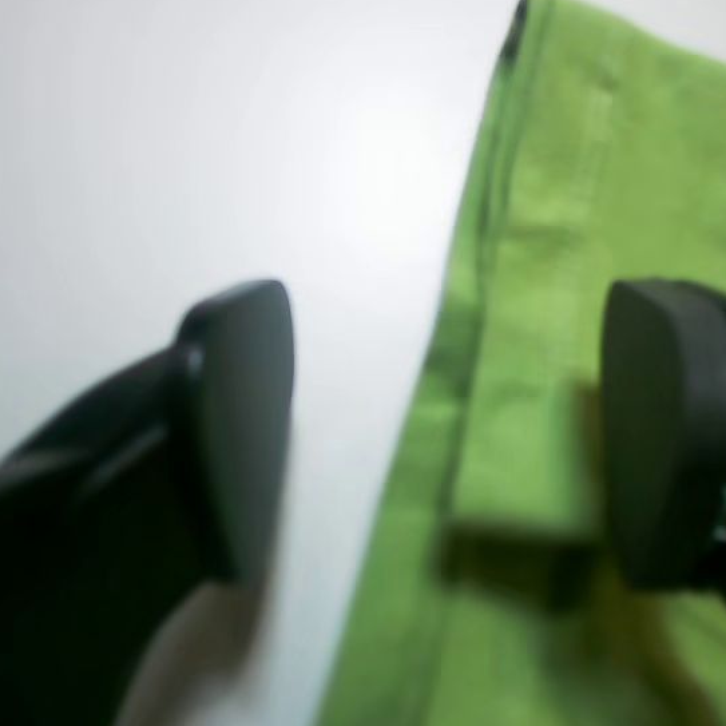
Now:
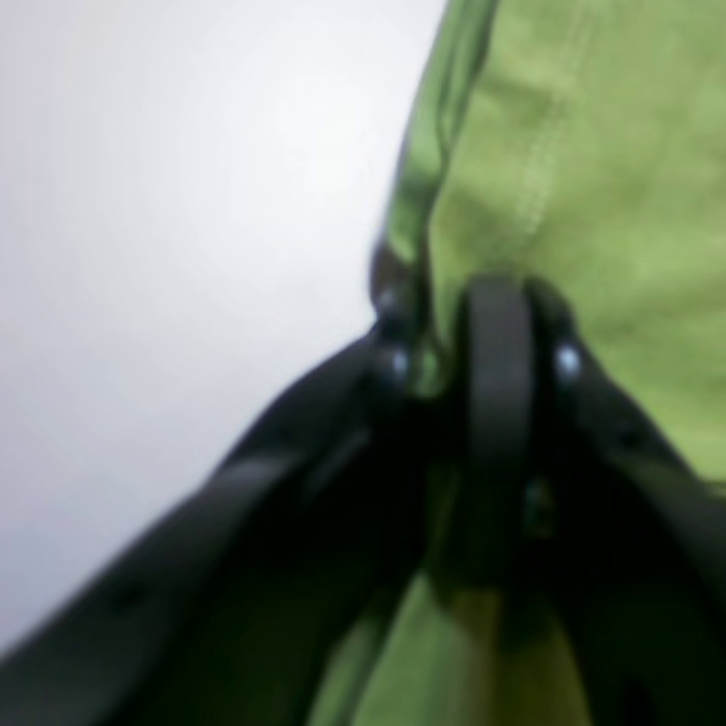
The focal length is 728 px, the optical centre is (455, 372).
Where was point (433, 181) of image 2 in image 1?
[475, 314]
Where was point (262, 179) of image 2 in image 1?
[332, 326]
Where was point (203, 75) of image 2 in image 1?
[278, 246]
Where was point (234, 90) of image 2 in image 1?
[303, 254]
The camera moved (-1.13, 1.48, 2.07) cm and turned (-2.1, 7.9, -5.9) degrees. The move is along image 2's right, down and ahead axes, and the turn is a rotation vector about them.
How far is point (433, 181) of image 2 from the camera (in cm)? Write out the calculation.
Match in image 1: (475, 314)
Lens distortion: small
Corrected for the turn = (475, 314) rotated by (2.1, -7.9, 5.9) degrees = (382, 284)
Shift in y = 284 - 181 = 103 px
Pixels from centre = 284 - 372 = -88 px
Depth = (focal length * move down - pixels from centre * move ahead) / shift = (728 * 1.48 - (-88) * 2.07) / 103 = (1077.44 - (-182.16)) / 103 = 1259.6 / 103 = 12.2 cm
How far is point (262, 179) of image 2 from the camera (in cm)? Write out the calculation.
Match in image 1: (332, 326)
Lens distortion: small
Corrected for the turn = (332, 326) rotated by (2.1, -7.9, 5.9) degrees = (232, 279)
Shift in y = 279 - 179 = 100 px
Pixels from centre = 279 - 372 = -93 px
Depth = (focal length * move down - pixels from centre * move ahead) / shift = (728 * 1.48 - (-93) * 2.07) / 100 = (1077.44 - (-192.51)) / 100 = 1269.95 / 100 = 12.7 cm
